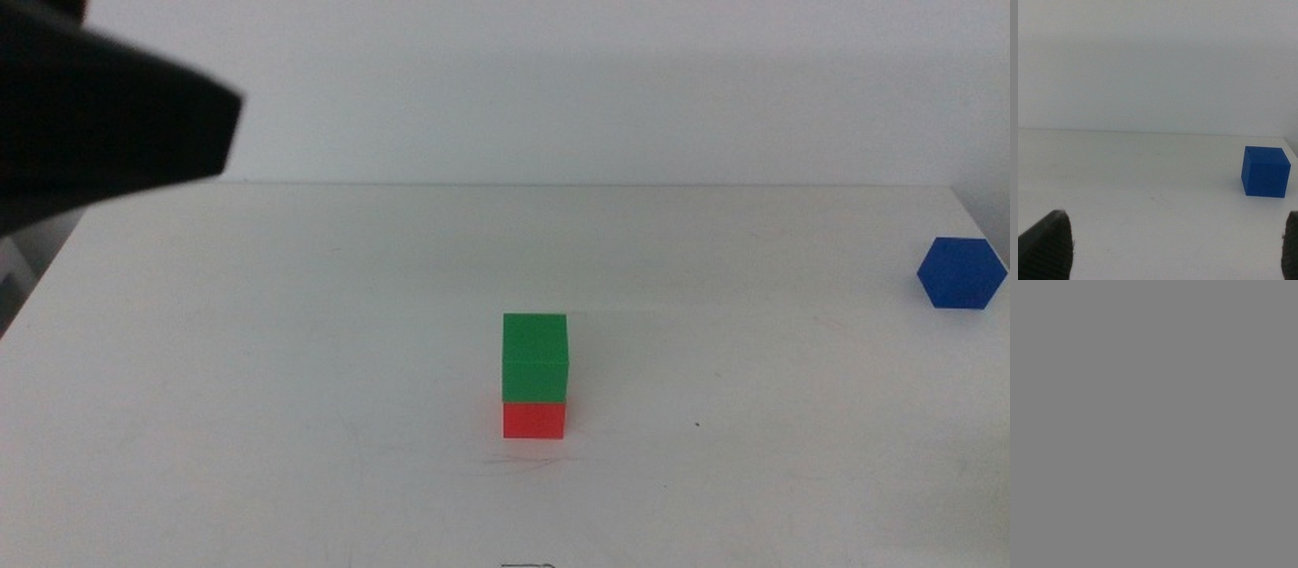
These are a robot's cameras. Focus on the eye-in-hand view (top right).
Do you know how wide the blue cube at x=1266, y=171 is, in centimetres? No need to be exact.
Answer: 6 cm
the depth at the blue cube at x=1266, y=171, in centimetres? No need to be exact.
Answer: 47 cm
